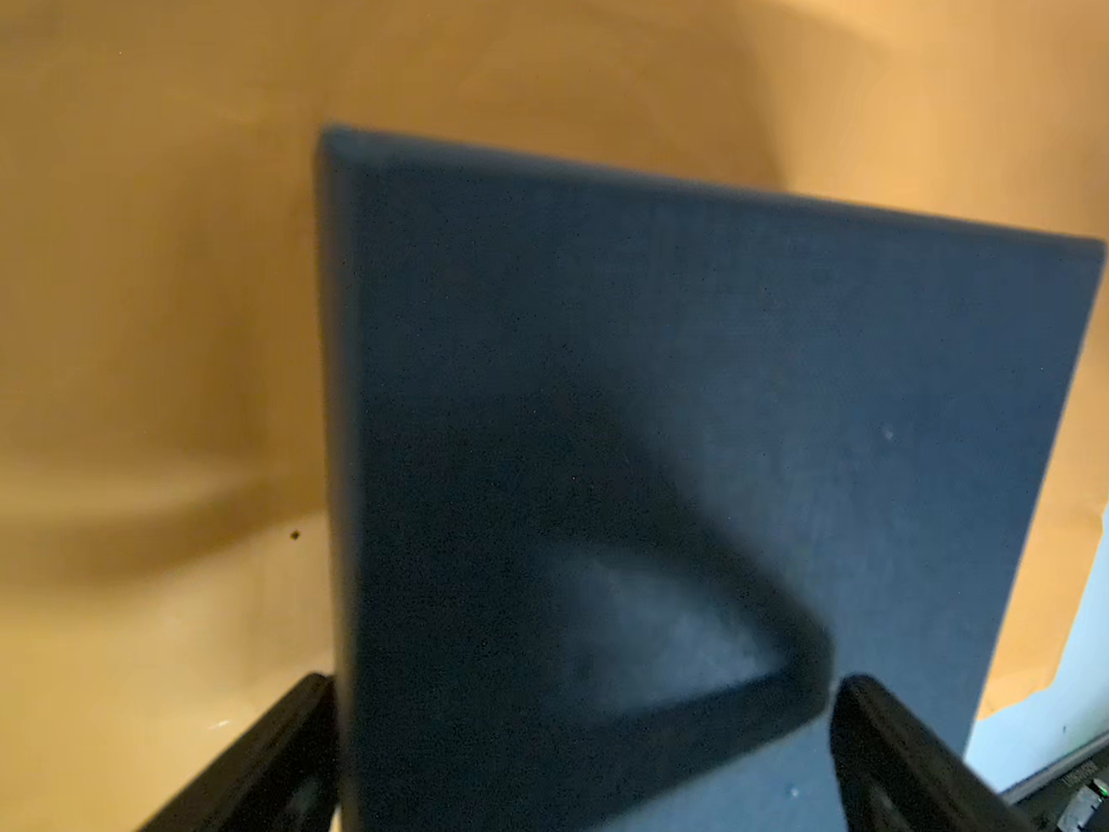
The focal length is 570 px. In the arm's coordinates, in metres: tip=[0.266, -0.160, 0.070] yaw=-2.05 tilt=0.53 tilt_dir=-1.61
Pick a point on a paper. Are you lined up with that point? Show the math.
Paper: pixel (72, 67)
Going straight down, the gripper lands at: (588, 711)
Gap right in the picture ≈ -0.064 m
Gap up in the picture ≈ 0.097 m
Picture right, in the arm's axes = (cos(yaw), sin(yaw)) = (cos(-2.05), sin(-2.05)) = (-0.461, -0.887)
Picture up, in the arm's axes = (-sin(yaw), cos(yaw)) = (0.887, -0.461)
Move = gap right × picture right + gap up × picture up = -0.064 × (-0.461, -0.887) + 0.097 × (0.887, -0.461) = (0.116, 0.012) m
Target = tip + move = (0.266, -0.160) + (0.116, 0.012) = (0.382, -0.148) m
Distance to move = √(0.116² + 0.012²) = 0.117 m
Lined up (within 0.02 m)? 0.117 ≥ 0.02, so no
